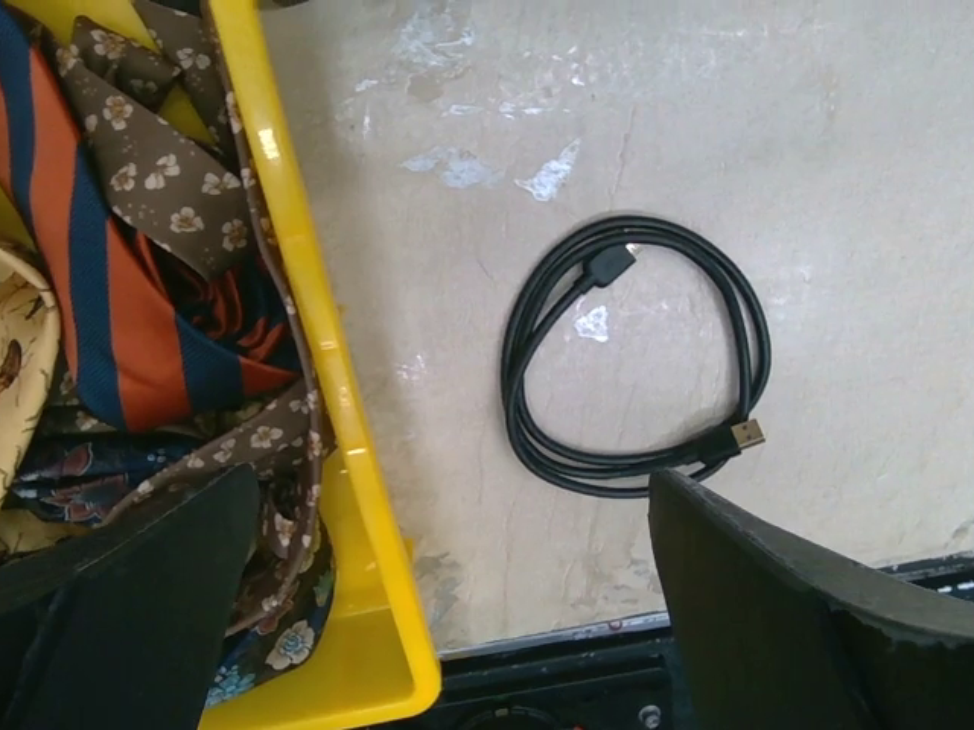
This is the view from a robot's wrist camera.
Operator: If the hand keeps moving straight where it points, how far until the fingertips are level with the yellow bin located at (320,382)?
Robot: 0.075 metres
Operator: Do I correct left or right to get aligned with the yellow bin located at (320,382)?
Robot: left
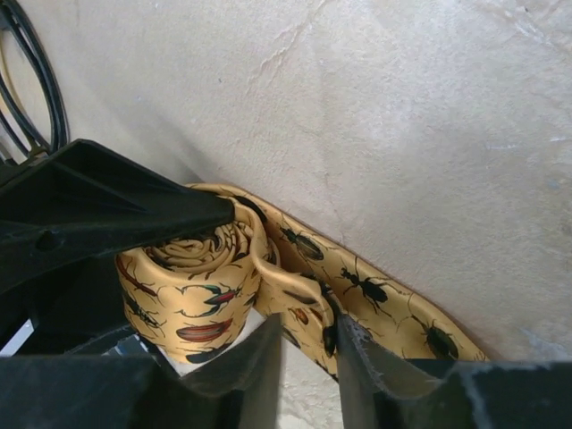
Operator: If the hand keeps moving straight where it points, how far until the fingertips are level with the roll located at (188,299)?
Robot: 0.014 metres
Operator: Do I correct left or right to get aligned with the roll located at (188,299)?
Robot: left
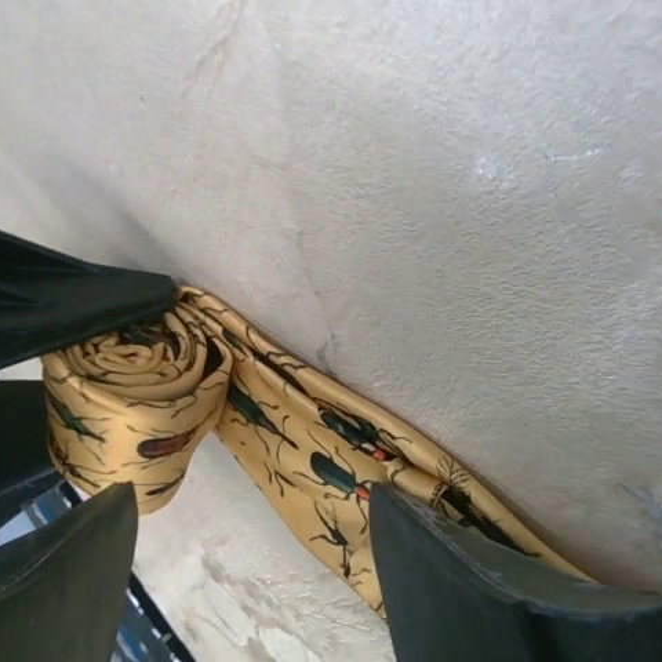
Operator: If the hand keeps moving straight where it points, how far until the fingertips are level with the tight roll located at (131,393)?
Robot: 0.026 metres
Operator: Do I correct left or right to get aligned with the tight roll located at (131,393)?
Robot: left
